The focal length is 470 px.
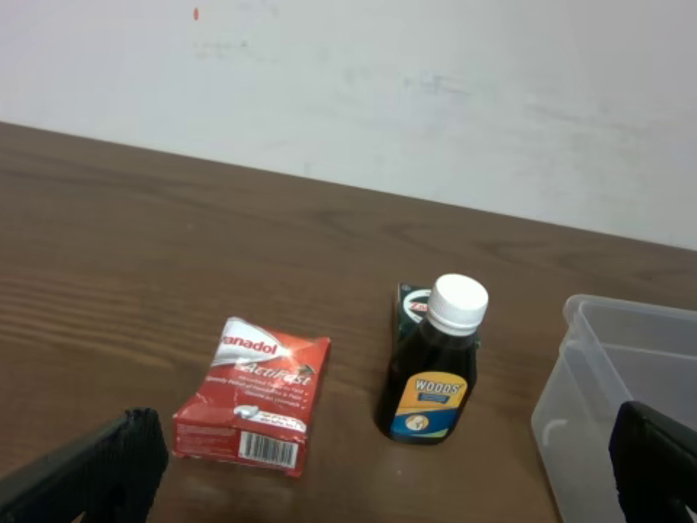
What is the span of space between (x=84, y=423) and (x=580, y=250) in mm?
540

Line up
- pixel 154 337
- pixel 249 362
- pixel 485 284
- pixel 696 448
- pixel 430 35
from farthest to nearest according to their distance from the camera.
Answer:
pixel 430 35, pixel 485 284, pixel 154 337, pixel 249 362, pixel 696 448

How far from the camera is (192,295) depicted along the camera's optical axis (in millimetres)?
382

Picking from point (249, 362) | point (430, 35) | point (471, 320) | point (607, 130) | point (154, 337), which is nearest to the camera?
point (471, 320)

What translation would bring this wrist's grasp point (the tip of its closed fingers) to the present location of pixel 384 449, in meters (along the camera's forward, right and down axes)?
(0.193, 0.017, 0.081)

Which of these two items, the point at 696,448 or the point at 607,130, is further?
the point at 607,130

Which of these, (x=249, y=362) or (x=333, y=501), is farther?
(x=249, y=362)

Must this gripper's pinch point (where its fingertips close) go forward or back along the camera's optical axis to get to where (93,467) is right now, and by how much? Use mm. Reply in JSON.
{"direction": "back", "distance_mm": 19}

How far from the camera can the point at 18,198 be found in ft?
1.506

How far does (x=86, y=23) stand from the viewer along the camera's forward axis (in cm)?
52.5

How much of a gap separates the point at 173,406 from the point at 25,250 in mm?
211

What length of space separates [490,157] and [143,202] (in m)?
0.398

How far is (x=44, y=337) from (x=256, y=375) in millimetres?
158

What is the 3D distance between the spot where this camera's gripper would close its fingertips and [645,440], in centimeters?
5.0

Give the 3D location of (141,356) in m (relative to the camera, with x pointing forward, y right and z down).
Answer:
(0.321, -0.137, 0.063)

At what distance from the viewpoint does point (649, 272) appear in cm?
55.4

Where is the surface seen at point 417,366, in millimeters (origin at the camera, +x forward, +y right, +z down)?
(260, 39, 58)

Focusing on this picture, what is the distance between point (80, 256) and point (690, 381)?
47.7 centimetres

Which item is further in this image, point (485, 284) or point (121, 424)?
point (485, 284)

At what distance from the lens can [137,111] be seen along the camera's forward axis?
1.885ft

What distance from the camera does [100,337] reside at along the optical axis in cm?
33.0

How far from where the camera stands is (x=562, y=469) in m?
0.267

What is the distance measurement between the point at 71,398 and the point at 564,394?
0.295 m

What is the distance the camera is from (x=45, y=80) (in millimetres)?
563

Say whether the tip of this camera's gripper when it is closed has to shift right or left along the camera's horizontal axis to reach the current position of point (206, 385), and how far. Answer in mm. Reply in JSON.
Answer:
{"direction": "left", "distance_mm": 81}

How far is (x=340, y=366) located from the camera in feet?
1.121

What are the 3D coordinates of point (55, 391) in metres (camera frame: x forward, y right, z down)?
(0.287, -0.173, 0.077)
